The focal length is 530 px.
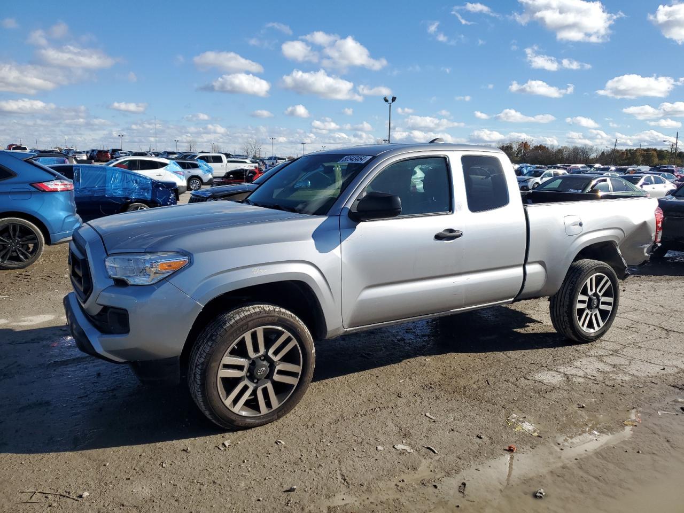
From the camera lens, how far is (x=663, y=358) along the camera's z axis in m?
4.88

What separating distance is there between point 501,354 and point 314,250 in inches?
93.4

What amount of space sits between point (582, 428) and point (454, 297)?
1296 millimetres

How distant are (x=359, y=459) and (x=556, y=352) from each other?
107 inches

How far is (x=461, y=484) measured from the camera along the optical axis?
2916 mm

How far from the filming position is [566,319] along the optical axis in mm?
5023

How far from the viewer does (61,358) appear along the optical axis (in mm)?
4574

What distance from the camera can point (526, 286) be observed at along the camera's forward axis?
4664 mm

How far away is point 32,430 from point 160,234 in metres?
1.52

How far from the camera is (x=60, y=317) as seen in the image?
18.8ft

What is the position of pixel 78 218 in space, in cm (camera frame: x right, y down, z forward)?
(-418, -60, 834)

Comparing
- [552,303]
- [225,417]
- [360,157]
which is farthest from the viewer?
[552,303]

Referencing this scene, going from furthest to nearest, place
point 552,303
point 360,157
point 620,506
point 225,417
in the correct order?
point 552,303
point 360,157
point 225,417
point 620,506

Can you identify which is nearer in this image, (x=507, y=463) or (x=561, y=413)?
(x=507, y=463)

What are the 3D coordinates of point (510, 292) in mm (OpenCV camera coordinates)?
(1468, 309, 4586)

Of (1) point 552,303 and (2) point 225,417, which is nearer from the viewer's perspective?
(2) point 225,417

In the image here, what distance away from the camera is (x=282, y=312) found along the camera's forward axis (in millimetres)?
3418

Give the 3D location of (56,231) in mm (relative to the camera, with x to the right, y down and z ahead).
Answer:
(-4279, -381, 7906)

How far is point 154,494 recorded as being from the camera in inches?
110

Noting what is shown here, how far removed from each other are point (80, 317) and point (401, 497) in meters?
2.30

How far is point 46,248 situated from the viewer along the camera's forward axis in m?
10.0

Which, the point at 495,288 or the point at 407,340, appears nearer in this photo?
the point at 495,288

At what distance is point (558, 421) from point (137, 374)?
282 centimetres
